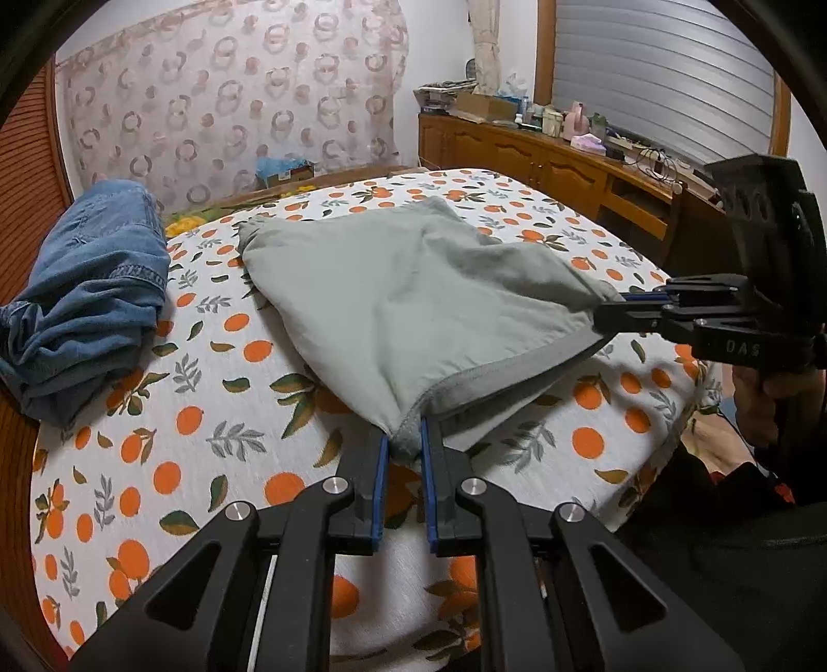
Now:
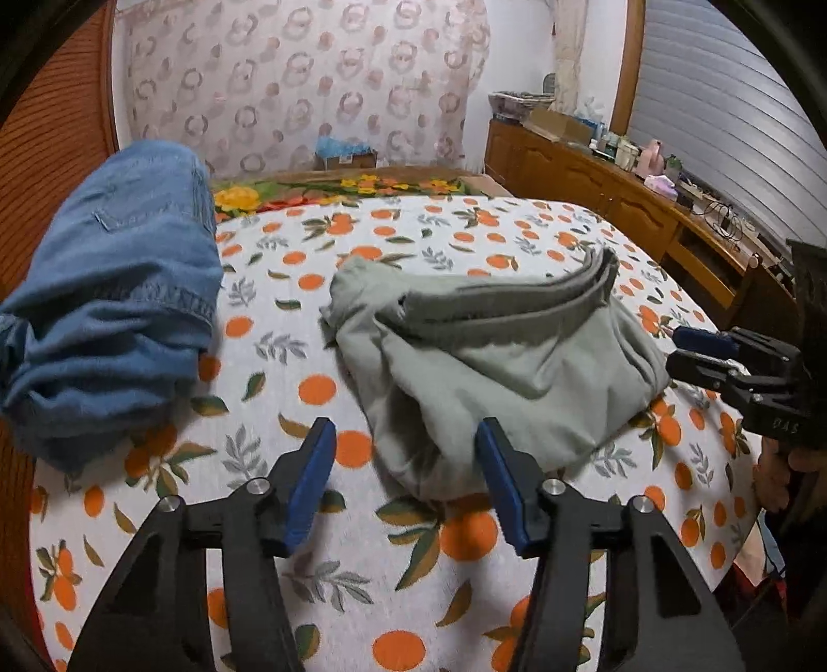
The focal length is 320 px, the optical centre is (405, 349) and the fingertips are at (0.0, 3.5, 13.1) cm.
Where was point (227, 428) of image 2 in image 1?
[176, 358]
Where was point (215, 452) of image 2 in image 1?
[168, 374]
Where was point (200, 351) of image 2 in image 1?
[157, 308]
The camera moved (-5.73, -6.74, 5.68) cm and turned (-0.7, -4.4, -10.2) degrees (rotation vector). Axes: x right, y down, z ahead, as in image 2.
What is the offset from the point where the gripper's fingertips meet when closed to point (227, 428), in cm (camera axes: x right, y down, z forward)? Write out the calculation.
Match in image 1: (176, 358)
Lens distortion: too large to triangulate
Depth: about 15.0 cm
Right of the camera: about -9.7 cm
Down from the camera: about 4.3 cm
From the fingertips = (right, down, depth) - fingertips = (-9.7, 4.3, 15.0) - (0.0, 3.5, 13.1) = (-9.7, 0.8, 1.9) cm
Between the fingers? no
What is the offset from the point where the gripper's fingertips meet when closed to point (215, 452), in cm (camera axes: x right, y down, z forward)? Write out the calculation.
Match in image 1: (168, 374)
Lens distortion: too large to triangulate
Depth: about 14.0 cm
Right of the camera: about -9.9 cm
Down from the camera: about 5.4 cm
From the fingertips = (right, down, depth) - fingertips = (-9.9, 5.4, 14.0) - (0.0, 3.5, 13.1) = (-9.9, 1.9, 0.9) cm
Between the fingers? no
